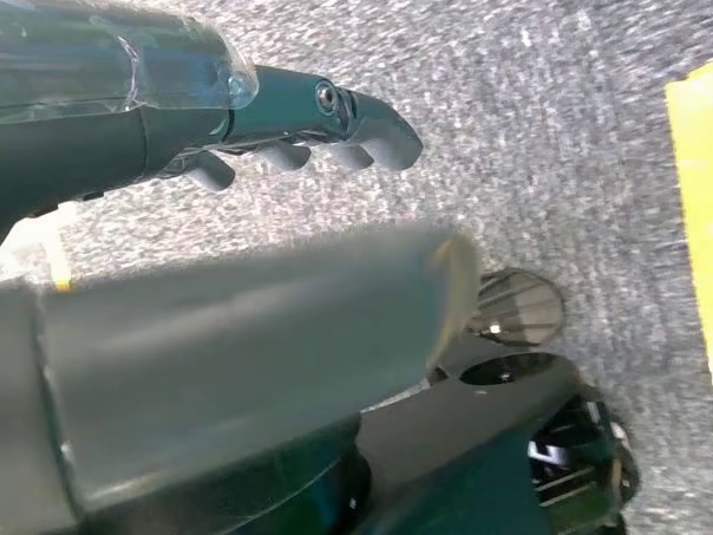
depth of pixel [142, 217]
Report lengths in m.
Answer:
0.816
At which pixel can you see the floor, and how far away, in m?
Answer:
[558, 139], 0.592 meters
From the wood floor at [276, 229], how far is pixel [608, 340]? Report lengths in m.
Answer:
not visible
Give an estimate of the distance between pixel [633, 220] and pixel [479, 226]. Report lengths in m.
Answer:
0.159
